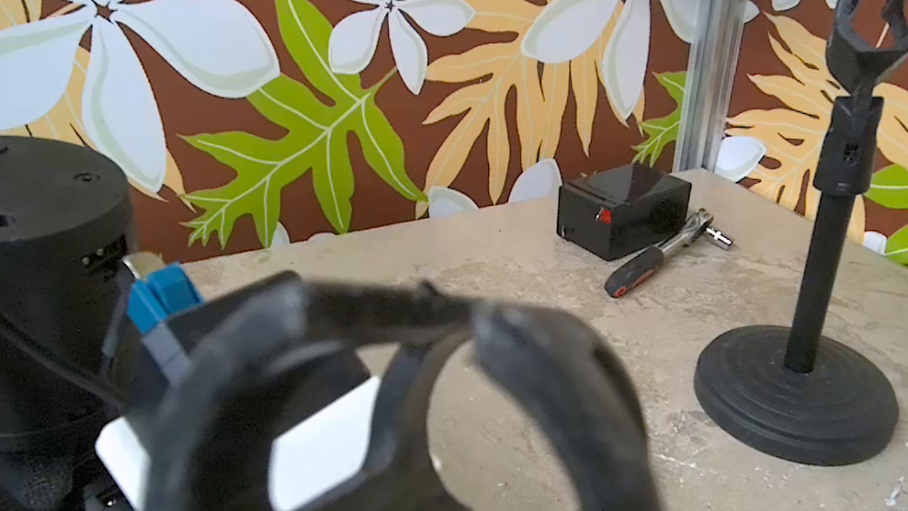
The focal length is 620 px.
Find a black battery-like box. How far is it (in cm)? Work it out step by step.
Pixel: (622, 210)
Endpoints: (557, 230), (690, 191)
Apparent size = √((690 − 557)² + (230 − 191)²) = 139 px
Actual size ≈ 12.3 cm
Depth = focal length × actual size / apparent size = 620 × 12.3 / 139 = 54.9 cm
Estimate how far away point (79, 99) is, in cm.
50.9
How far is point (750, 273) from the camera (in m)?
0.519
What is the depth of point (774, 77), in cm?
65.6
